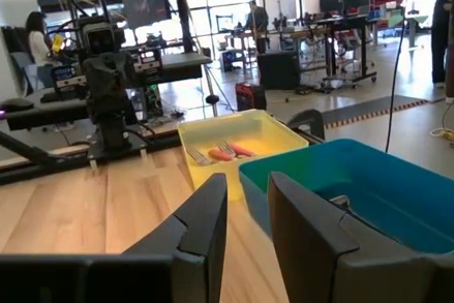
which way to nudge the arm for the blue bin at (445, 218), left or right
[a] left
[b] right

b

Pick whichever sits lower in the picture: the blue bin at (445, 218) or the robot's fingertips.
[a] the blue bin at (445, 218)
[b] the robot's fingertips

a

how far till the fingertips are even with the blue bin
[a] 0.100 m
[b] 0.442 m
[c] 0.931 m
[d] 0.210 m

d

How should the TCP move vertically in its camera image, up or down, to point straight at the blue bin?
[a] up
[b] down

b

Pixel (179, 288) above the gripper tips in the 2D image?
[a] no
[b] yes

a

